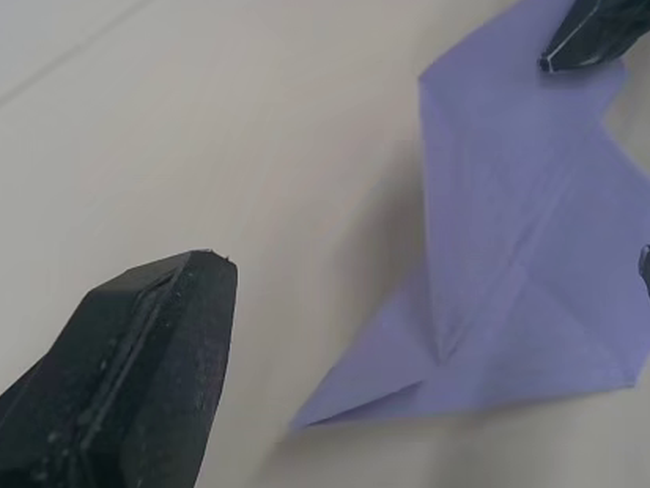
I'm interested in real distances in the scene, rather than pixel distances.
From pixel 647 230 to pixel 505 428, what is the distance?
87 mm

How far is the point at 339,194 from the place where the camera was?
21.4 cm

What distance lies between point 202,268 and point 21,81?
0.721ft

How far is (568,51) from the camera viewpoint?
0.157 meters

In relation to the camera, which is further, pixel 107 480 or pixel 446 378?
pixel 446 378

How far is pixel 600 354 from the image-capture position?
0.549ft

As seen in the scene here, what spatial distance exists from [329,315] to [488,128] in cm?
6.9

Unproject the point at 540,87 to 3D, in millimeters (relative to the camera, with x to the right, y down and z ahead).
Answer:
(59, -43, 165)

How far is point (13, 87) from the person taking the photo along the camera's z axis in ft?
0.861

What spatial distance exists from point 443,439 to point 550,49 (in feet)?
0.348

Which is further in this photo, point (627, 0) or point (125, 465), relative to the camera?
point (627, 0)

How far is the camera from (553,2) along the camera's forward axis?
15.7 cm

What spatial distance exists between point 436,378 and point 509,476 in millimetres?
30

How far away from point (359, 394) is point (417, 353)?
0.064 feet

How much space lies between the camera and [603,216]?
196 millimetres

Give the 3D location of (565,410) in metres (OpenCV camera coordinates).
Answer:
(0.064, 0.044, 0.161)

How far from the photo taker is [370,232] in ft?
0.659

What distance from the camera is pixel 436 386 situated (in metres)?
0.165

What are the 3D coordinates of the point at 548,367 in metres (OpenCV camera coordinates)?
(0.061, 0.034, 0.167)

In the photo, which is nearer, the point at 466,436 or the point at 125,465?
the point at 125,465

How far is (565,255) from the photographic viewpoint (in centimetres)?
18.6
